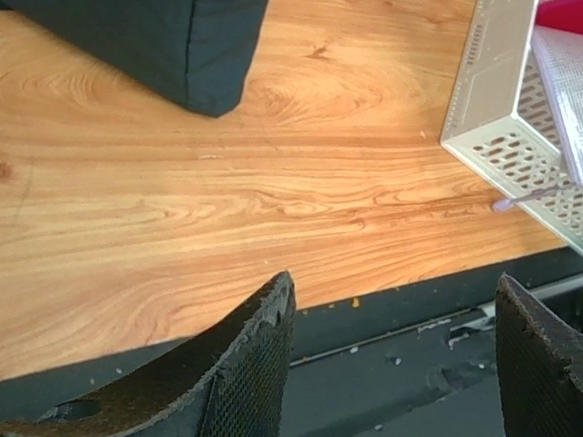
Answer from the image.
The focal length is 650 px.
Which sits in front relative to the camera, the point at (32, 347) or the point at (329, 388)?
The point at (32, 347).
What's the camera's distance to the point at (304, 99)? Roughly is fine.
Roughly 53 centimeters.
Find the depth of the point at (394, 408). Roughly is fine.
Roughly 51 centimeters.
